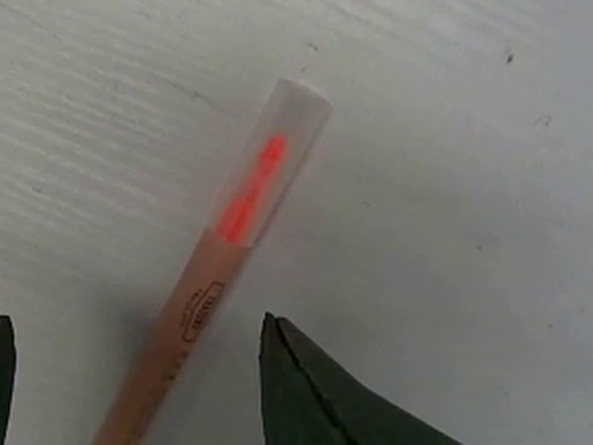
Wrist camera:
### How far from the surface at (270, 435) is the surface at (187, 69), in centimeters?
The distance is about 8.8 cm.

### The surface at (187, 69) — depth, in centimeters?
I'd say 18.4 cm.

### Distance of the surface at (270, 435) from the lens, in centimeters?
Estimated at 13.8 cm.

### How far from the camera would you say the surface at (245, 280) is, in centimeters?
Approximately 19.6 cm.

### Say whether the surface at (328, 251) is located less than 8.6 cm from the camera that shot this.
No

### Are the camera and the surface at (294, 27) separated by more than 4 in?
Yes

